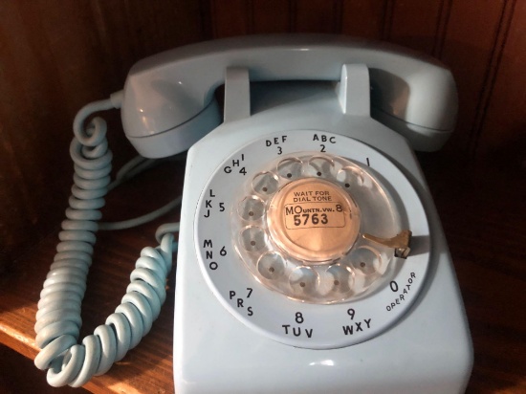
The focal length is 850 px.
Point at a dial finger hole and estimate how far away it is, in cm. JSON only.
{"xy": [365, 260], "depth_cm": 43.7}
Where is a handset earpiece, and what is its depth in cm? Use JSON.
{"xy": [282, 57], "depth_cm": 48.1}
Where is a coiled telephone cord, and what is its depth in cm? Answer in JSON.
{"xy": [77, 267], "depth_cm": 48.4}
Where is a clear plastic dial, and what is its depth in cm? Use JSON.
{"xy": [316, 229], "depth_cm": 41.7}
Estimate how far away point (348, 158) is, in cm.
45.4
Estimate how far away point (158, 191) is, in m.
0.567
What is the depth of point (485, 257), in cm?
50.7
